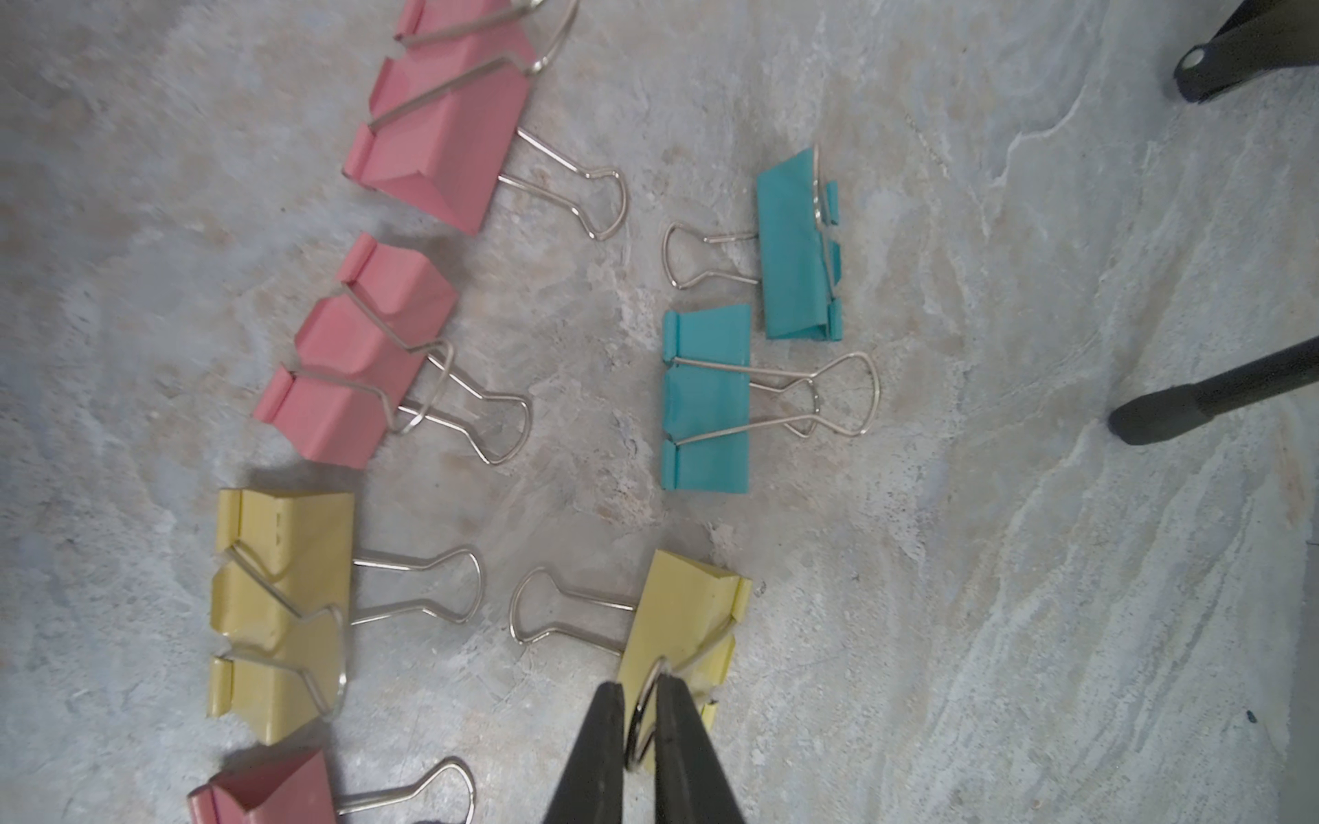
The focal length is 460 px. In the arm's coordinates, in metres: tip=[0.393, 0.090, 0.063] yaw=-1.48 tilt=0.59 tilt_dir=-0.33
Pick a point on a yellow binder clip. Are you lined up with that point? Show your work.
Yellow binder clip: pixel (689, 610)
Where the gripper would land: (601, 626)
Gap right in the image ~ 0.022 m
Gap up in the image ~ 0.008 m
Image right, in the arm's axes = (cos(yaw), sin(yaw)) = (cos(-1.48), sin(-1.48)) = (0.091, -0.996)
Image up, in the arm's axes = (-sin(yaw), cos(yaw)) = (0.996, 0.091)
Move = gap right * image right + gap up * image up = 0.022 * (0.091, -0.996) + 0.008 * (0.996, 0.091) = (0.010, -0.021) m
New position = tip + move = (0.393, 0.090) + (0.010, -0.021) = (0.403, 0.069) m
Length of the move = sqrt(0.010**2 + (-0.021)**2) = 0.023 m
Lined up (within 0.02 m)? 0.023 >= 0.02, so no
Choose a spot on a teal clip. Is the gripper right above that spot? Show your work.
Teal clip: pixel (707, 338)
Where the gripper would land: (601, 626)
Gap right in the image ~ 0.028 m
Gap up in the image ~ 0.080 m
Image right, in the arm's axes = (cos(yaw), sin(yaw)) = (cos(-1.48), sin(-1.48)) = (0.091, -0.996)
Image up, in the arm's axes = (-sin(yaw), cos(yaw)) = (0.996, 0.091)
Move = gap right * image right + gap up * image up = 0.028 * (0.091, -0.996) + 0.080 * (0.996, 0.091) = (0.082, -0.021) m
New position = tip + move = (0.393, 0.090) + (0.082, -0.021) = (0.475, 0.069) m
Length of the move = sqrt(0.082**2 + (-0.021)**2) = 0.085 m
Lined up (within 0.02 m)? 0.085 >= 0.02, so no
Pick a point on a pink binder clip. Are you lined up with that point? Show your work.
Pink binder clip: pixel (428, 152)
Where the gripper would land: (601, 626)
Gap right in the image ~ -0.047 m
Gap up in the image ~ 0.112 m
Image right, in the arm's axes = (cos(yaw), sin(yaw)) = (cos(-1.48), sin(-1.48)) = (0.091, -0.996)
Image up, in the arm's axes = (-sin(yaw), cos(yaw)) = (0.996, 0.091)
Move = gap right * image right + gap up * image up = -0.047 * (0.091, -0.996) + 0.112 * (0.996, 0.091) = (0.107, 0.057) m
New position = tip + move = (0.393, 0.090) + (0.107, 0.057) = (0.500, 0.147) m
Length of the move = sqrt(0.107**2 + 0.057**2) = 0.121 m
Lined up (within 0.02 m)? 0.121 >= 0.02, so no
